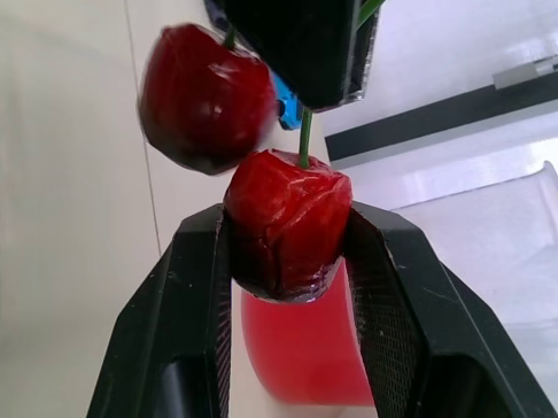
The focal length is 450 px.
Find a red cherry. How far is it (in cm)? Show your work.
Pixel: (208, 95)
Opposite edges: (145, 71), (266, 136)
Size in pixels = √((266 - 145)² + (136 - 71)²) = 137 px
Actual size ≈ 2.8 cm
Distance from the camera = focal length · actual size / size in pixels = 450 · 2.8 / 137 = 9.2 cm
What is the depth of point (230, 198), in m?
0.090
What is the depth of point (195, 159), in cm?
9.2
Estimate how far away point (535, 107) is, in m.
0.662
